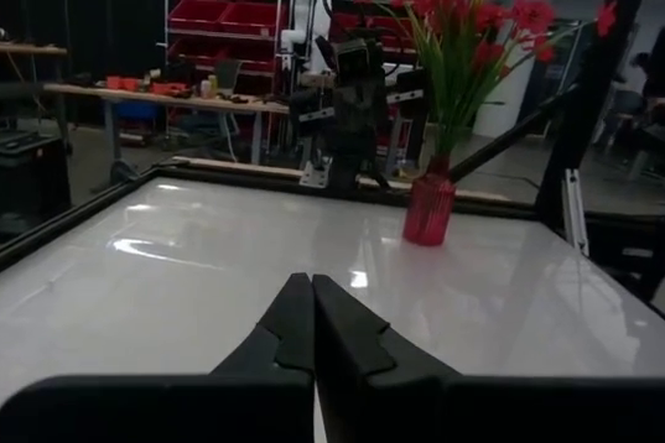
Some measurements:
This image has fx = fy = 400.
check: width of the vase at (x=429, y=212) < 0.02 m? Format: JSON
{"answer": false}
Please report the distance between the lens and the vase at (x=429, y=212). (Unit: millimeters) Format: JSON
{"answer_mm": 577}
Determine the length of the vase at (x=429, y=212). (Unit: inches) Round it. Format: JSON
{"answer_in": 5}
